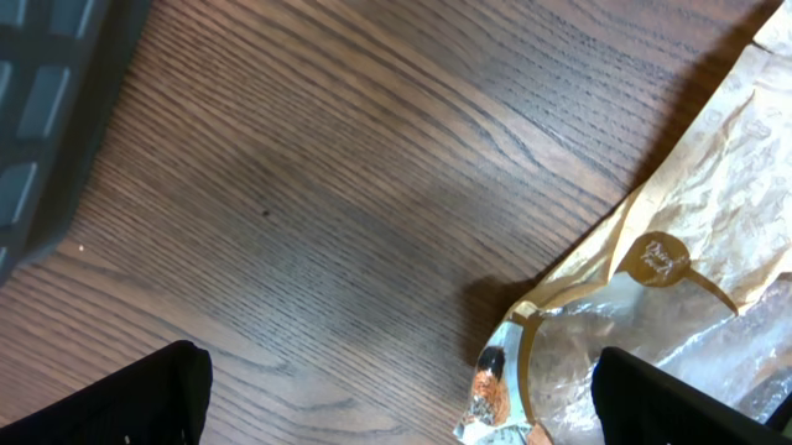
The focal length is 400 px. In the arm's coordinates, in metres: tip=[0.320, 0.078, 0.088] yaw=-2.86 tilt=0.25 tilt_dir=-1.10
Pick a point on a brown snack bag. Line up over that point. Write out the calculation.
Brown snack bag: at (666, 289)
Spot straight below the gripper: (406, 250)
Error right in the picture ≈ 0.106 m
Error up in the picture ≈ -0.006 m
Picture right, in the arm's axes = (cos(yaw), sin(yaw)) = (cos(-2.86), sin(-2.86)) = (-0.961, -0.278)
Picture up, in the arm's axes = (-sin(yaw), cos(yaw)) = (0.278, -0.961)
Move = error right × picture right + error up × picture up = 0.106 × (-0.961, -0.278) + (-0.006) × (0.278, -0.961) = (-0.104, -0.024) m
Goal = tip + move = (0.320, 0.078) + (-0.104, -0.024) = (0.216, 0.054) m
Length of the move = √((-0.104)² + (-0.024)²) = 0.107 m
Already lined up (within 0.02 m)? 0.107 ≥ 0.02, so no
